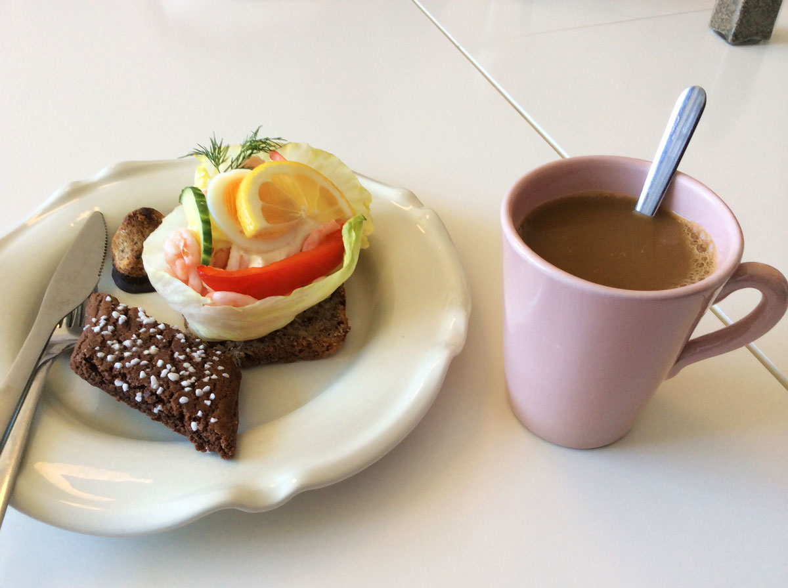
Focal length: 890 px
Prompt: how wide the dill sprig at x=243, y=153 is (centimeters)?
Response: About 2.5 centimeters, judging by the image.

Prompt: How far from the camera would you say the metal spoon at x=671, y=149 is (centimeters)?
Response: Roughly 38.0 centimeters from the viewpoint.

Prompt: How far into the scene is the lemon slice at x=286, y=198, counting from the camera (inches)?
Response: 19.3 inches from the camera.

